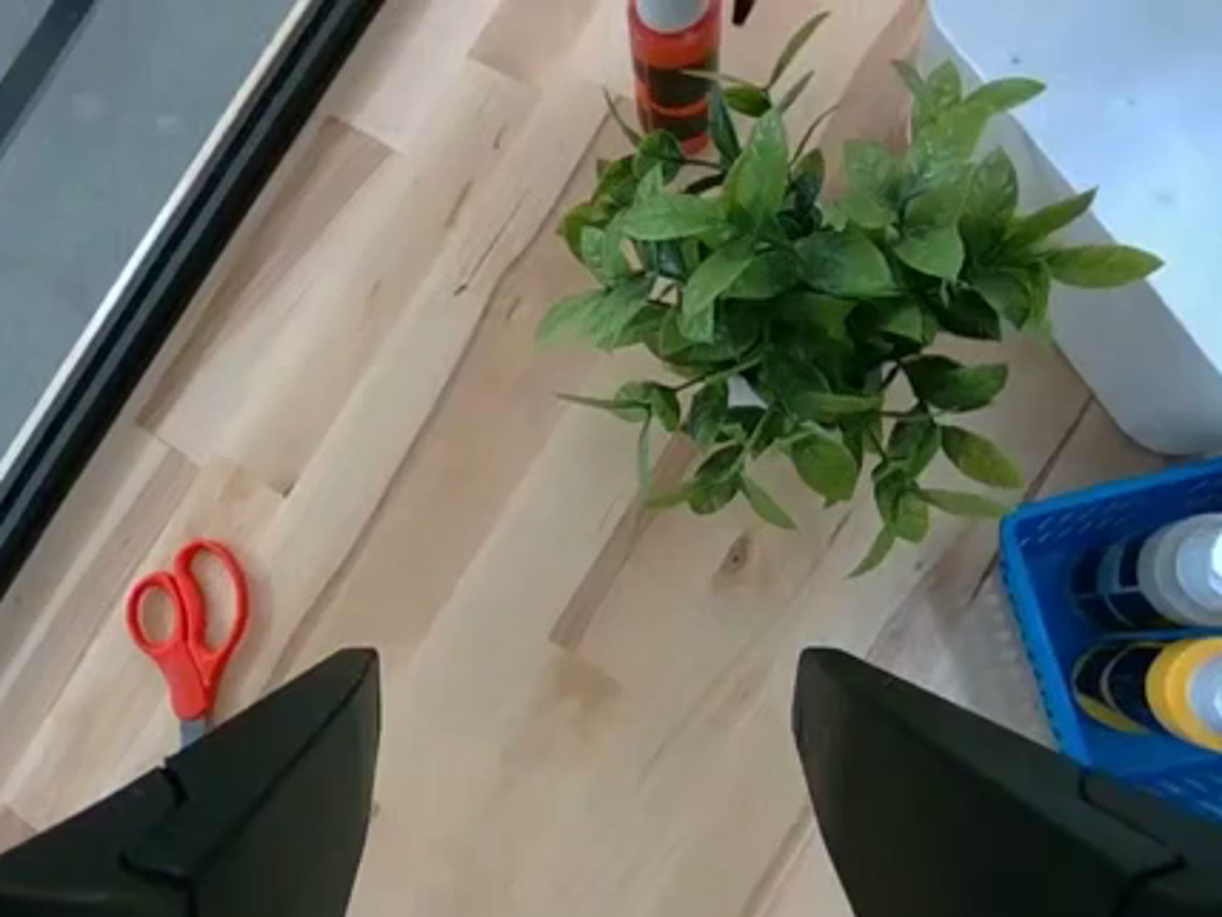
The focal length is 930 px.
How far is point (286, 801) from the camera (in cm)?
7.4
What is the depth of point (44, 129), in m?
1.52
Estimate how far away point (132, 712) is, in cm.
41.1
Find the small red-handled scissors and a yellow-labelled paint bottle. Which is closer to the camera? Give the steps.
Small red-handled scissors: pixel (192, 661), depth ≈ 40.4 cm
Yellow-labelled paint bottle: pixel (1220, 689), depth ≈ 24.4 cm
Depths: 24.4 < 40.4
Closer to the camera: yellow-labelled paint bottle
